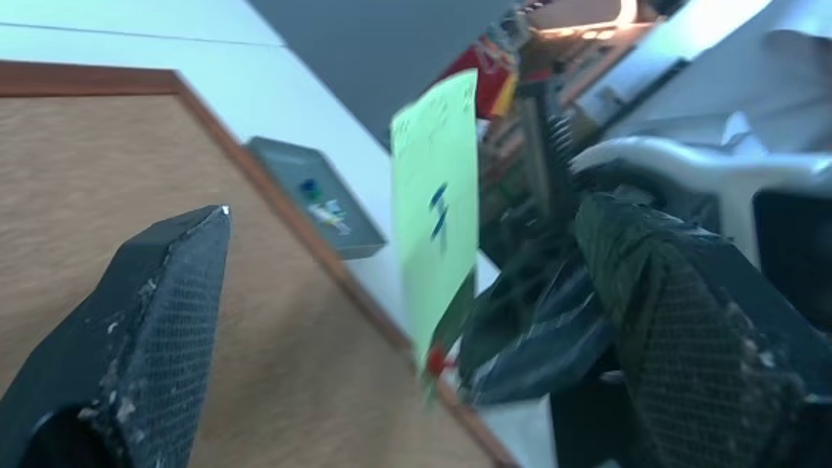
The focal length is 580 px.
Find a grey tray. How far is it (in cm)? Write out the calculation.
Position in the image: (292, 164)
Opposite edges: (277, 141), (373, 255)
Span in pixels = √((373 − 277)² + (255 − 141)²) = 149 px
Real span ≈ 10.2 cm
Depth = focal length × real span ÷ span in pixels = 580 × 10.2 ÷ 149 = 39.7 cm
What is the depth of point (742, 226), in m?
0.144
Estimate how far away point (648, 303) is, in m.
0.080
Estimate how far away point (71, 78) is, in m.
0.266
